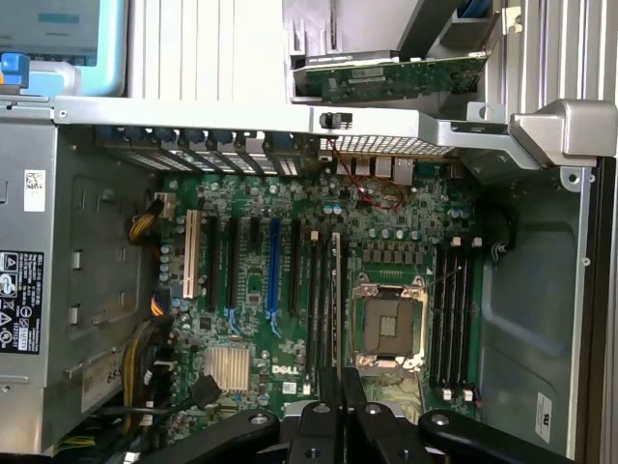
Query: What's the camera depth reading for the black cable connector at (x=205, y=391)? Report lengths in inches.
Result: Its depth is about 12.9 in.
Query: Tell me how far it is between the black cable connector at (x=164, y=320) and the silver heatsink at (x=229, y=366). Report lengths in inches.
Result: Roughly 3.6 in in a straight line.
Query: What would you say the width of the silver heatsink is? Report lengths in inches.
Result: About 1.7 in across.
